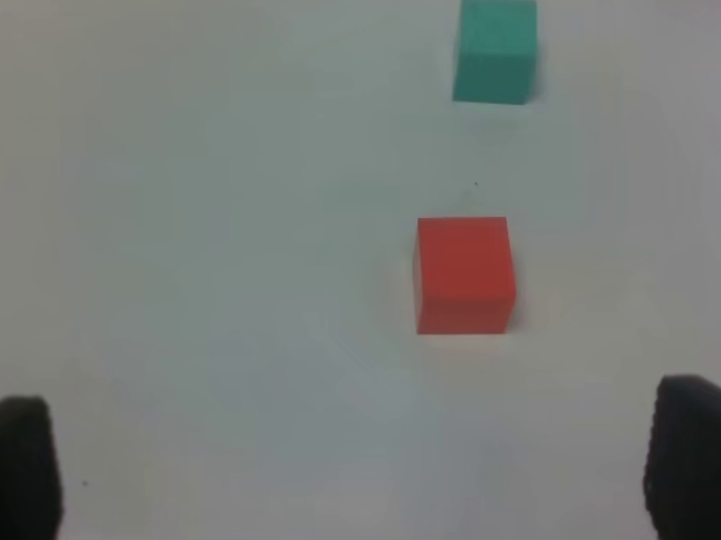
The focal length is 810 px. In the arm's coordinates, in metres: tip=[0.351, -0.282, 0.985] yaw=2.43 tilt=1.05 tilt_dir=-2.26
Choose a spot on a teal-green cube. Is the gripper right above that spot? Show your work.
Teal-green cube: at (496, 40)
Where the gripper would land: below the picture
Gap right in the picture ≈ 0.095 m
Gap up in the picture ≈ 0.289 m
Picture right, in the arm's axes = (cos(yaw), sin(yaw)) = (cos(2.43), sin(2.43)) = (-0.757, 0.653)
Picture up, in the arm's axes = (-sin(yaw), cos(yaw)) = (-0.653, -0.757)
Move = gap right × picture right + gap up × picture up = 0.095 × (-0.757, 0.653) + 0.289 × (-0.653, -0.757) = (-0.261, -0.157) m
Goal = tip + move = (0.351, -0.282) + (-0.261, -0.157) = (0.090, -0.439) m
Distance to move = √((-0.261)² + (-0.157)²) = 0.305 m
Lined up (within 0.02 m)? 0.305 ≥ 0.02, so no
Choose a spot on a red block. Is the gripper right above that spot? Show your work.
Red block: at (464, 283)
Where the gripper would land: below the picture
Gap right in the picture ≈ 0.062 m
Gap up in the picture ≈ 0.144 m
Picture right, in the arm's axes = (cos(yaw), sin(yaw)) = (cos(2.43), sin(2.43)) = (-0.757, 0.653)
Picture up, in the arm's axes = (-sin(yaw), cos(yaw)) = (-0.653, -0.757)
Move = gap right × picture right + gap up × picture up = 0.062 × (-0.757, 0.653) + 0.144 × (-0.653, -0.757) = (-0.141, -0.069) m
Goal = tip + move = (0.351, -0.282) + (-0.141, -0.069) = (0.210, -0.351) m
Distance to move = √((-0.141)² + (-0.069)²) = 0.157 m
Lined up (within 0.02 m)? 0.157 ≥ 0.02, so no
